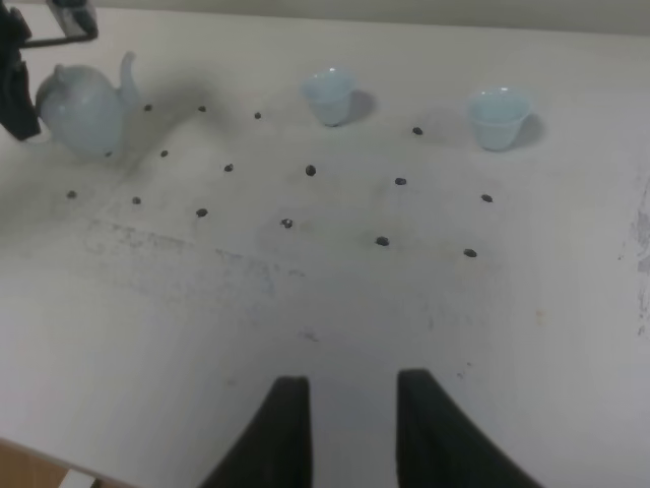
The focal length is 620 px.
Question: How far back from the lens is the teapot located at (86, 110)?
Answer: It's about 589 mm away.

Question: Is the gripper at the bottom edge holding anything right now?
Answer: No, its two dark fingers are open with nothing between them.

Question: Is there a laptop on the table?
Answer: No, there isn't.

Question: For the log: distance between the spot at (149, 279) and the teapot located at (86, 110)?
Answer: They're about 186 mm apart.

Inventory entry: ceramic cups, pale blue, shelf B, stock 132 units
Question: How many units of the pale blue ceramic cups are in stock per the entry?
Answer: The entry lists 132 units in stock.

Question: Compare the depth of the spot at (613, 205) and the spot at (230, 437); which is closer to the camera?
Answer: The spot at (230, 437), it seems.

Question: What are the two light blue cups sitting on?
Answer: They are sitting on a white tabletop.

